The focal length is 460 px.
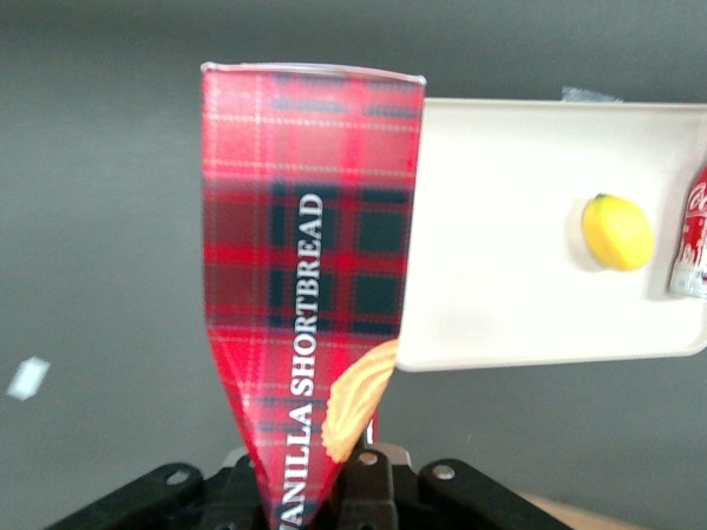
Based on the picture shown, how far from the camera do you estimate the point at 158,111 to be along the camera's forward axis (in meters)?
0.410

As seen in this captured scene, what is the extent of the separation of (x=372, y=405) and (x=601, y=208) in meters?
0.436

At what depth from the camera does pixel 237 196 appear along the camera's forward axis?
0.267 feet

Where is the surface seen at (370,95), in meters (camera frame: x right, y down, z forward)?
(0.003, -0.030, 0.081)

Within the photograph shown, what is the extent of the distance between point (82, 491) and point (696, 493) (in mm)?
704

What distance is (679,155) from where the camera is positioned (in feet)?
1.571

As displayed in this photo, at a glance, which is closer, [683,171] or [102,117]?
[102,117]

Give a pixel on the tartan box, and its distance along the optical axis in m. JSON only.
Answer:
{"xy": [309, 255], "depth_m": 0.084}

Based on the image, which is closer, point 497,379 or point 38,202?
point 38,202

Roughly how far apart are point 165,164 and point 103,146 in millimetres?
55

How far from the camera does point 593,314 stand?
1.631ft

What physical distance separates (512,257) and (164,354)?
14.34 inches

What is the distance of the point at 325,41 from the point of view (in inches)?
16.44

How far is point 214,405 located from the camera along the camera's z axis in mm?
460

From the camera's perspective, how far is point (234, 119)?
3.13 inches

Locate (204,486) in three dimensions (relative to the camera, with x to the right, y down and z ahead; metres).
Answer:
(-0.036, 0.054, 0.111)

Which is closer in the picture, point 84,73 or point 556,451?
point 84,73

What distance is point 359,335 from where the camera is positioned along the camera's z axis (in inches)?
3.41
